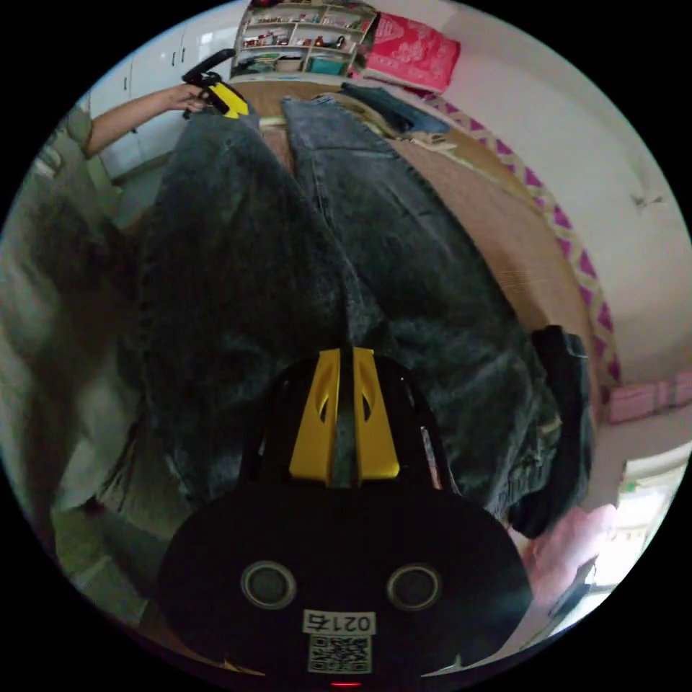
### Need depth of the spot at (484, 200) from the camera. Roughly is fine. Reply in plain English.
Looking through the camera, the spot at (484, 200) is about 16 in away.

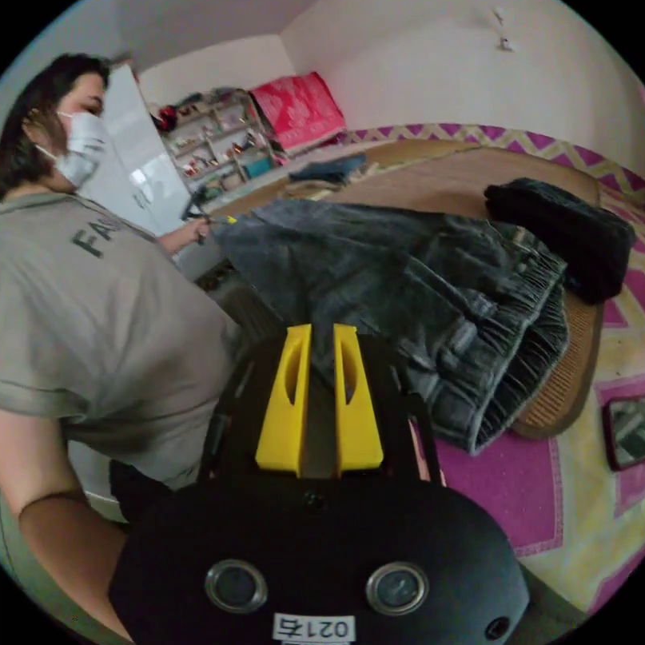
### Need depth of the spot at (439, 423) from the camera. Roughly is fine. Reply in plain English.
Looking through the camera, the spot at (439, 423) is about 8 in away.

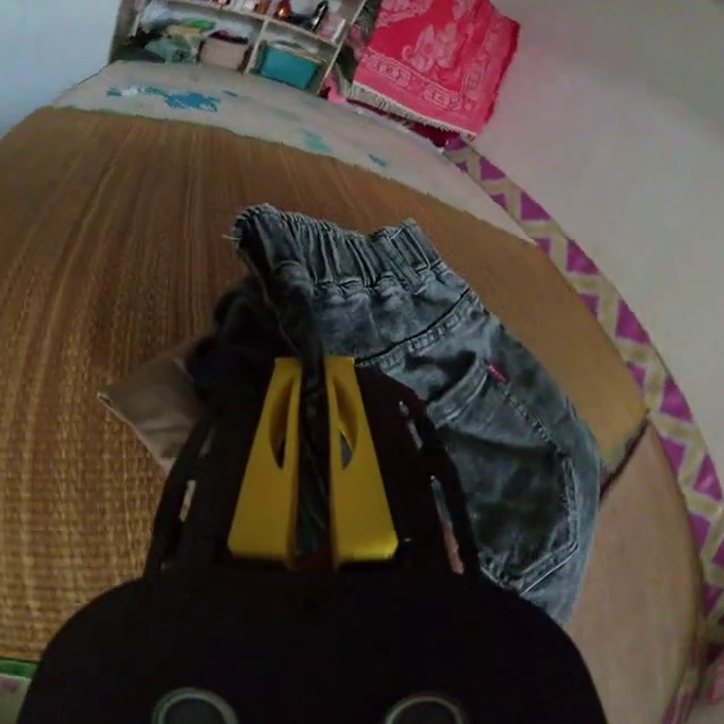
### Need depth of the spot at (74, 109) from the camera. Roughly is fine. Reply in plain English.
Looking through the camera, the spot at (74, 109) is about 15 in away.

